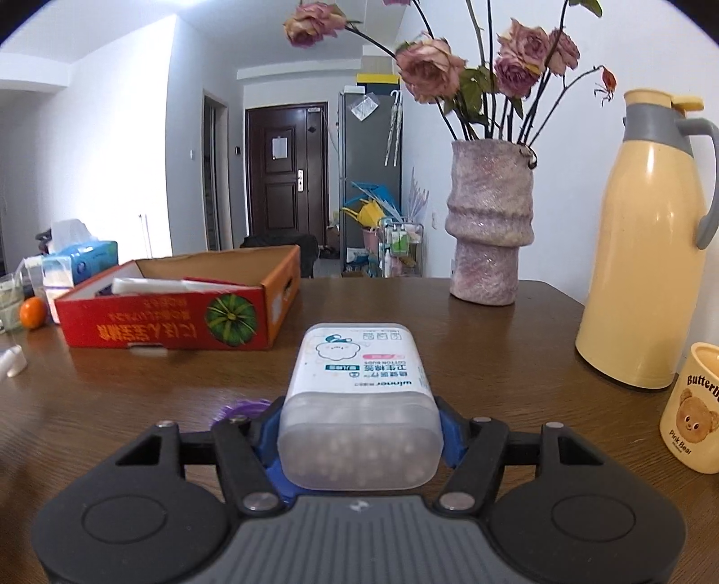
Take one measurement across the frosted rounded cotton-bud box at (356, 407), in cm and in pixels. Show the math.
Real size: about 5.4 cm
Endpoints: (282, 407), (437, 407)
Size in the image = 437 - 282 = 155 px
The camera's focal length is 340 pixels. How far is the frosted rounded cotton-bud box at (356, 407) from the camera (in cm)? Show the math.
Depth = focal length * real size / size in the image = 340 * 5.4 / 155 = 11.8 cm
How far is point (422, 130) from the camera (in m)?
1.867
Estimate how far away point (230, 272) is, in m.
0.528
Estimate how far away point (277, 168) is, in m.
4.202
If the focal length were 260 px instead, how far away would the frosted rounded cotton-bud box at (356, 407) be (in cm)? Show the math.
Depth = focal length * real size / size in the image = 260 * 5.4 / 155 = 9.1 cm
